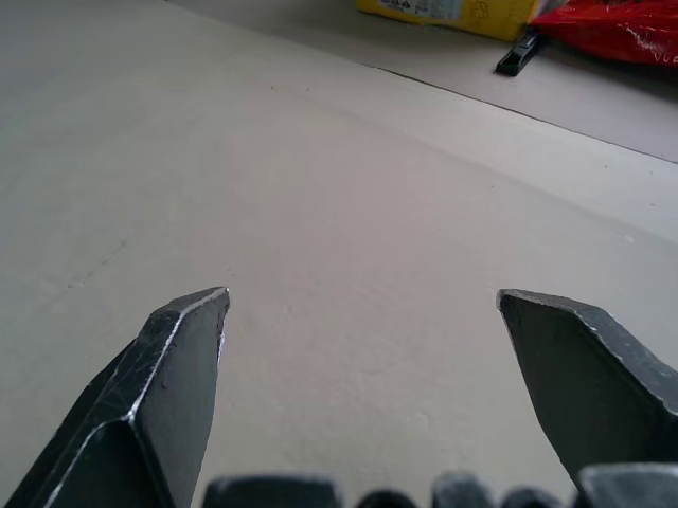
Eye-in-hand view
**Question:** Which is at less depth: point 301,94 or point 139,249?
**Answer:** Point 139,249

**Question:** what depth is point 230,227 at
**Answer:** Approximately 18.2 centimeters

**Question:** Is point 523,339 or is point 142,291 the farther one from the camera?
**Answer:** Point 142,291

